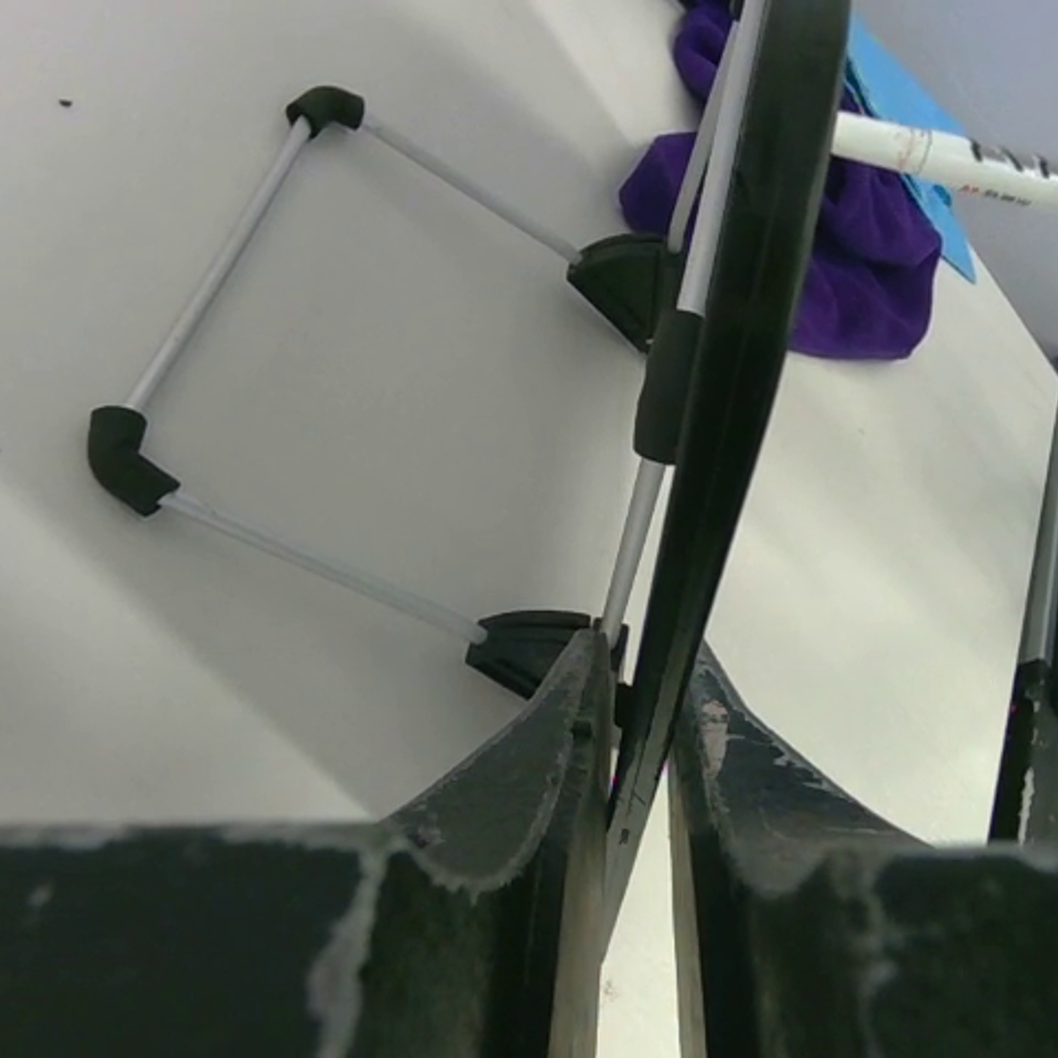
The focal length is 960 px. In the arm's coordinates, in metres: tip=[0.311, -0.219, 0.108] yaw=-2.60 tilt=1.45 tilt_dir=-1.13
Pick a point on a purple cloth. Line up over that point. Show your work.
Purple cloth: pixel (865, 309)
Where the gripper would land: (347, 795)
Error right in the picture ≈ 0.230 m
Error up in the picture ≈ 0.284 m
Picture right, in the arm's axes = (cos(yaw), sin(yaw)) = (cos(-2.60), sin(-2.60)) = (-0.857, -0.516)
Picture up, in the arm's axes = (-sin(yaw), cos(yaw)) = (0.516, -0.857)
Move = error right * picture right + error up * picture up = 0.230 * (-0.857, -0.516) + 0.284 * (0.516, -0.857) = (-0.051, -0.362) m
Goal = tip + move = (0.311, -0.219) + (-0.051, -0.362) = (0.260, -0.581) m
Distance to move = sqrt((-0.051)^2 + (-0.362)^2) = 0.366 m
Already lined up (within 0.02 m)? 0.366 >= 0.02, so no
